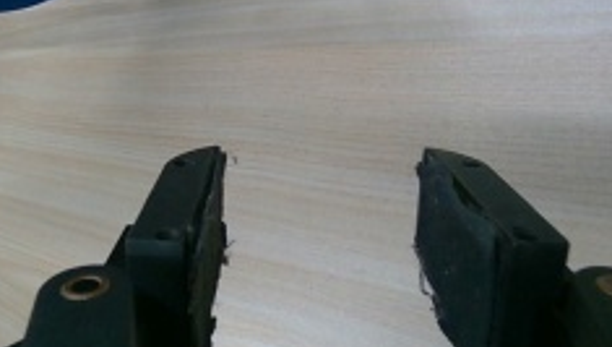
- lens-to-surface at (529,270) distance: 71mm
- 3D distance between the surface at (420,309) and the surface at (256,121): 94mm
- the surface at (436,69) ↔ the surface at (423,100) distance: 11mm
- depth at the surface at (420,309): 174mm
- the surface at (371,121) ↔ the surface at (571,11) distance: 67mm
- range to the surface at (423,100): 184mm
